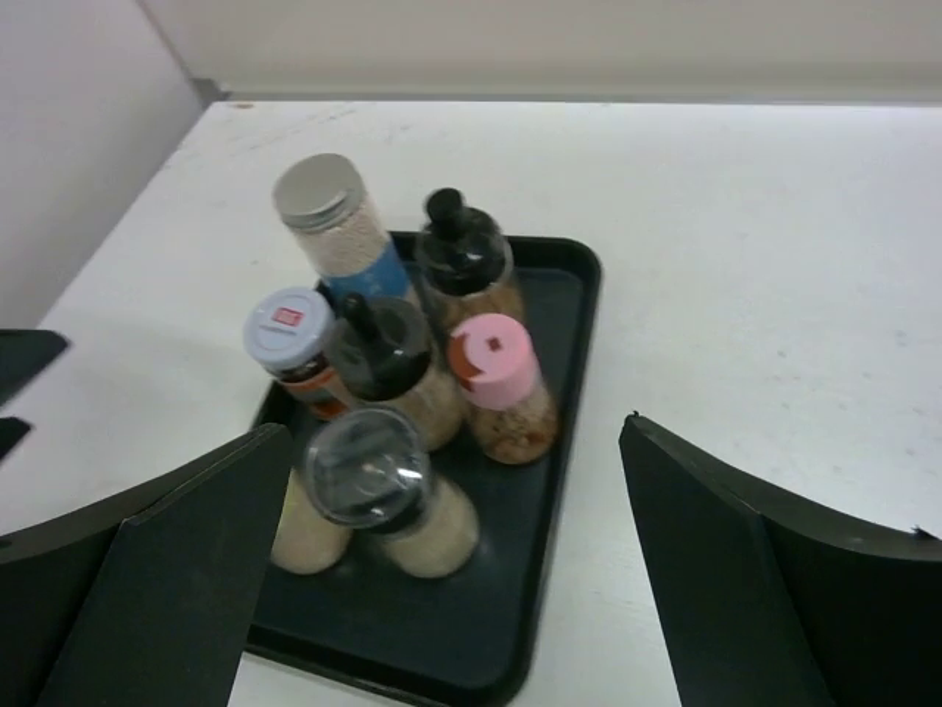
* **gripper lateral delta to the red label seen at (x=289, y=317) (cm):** 11.8 left
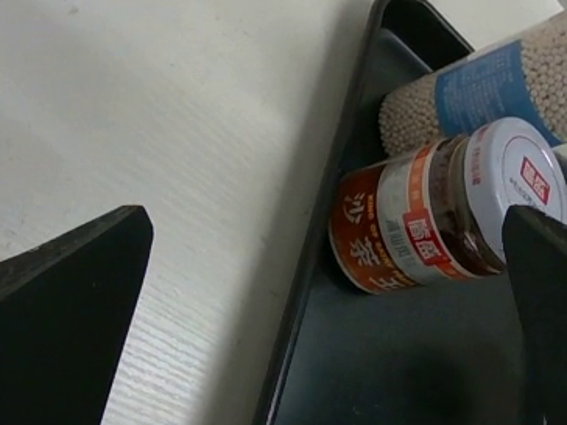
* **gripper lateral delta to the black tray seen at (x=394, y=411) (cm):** 2.9 right
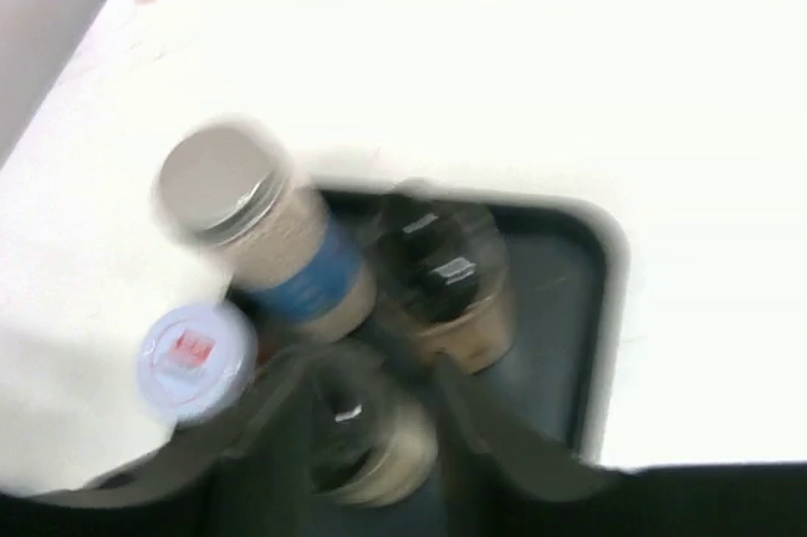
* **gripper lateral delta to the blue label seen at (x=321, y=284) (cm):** 3.2 left
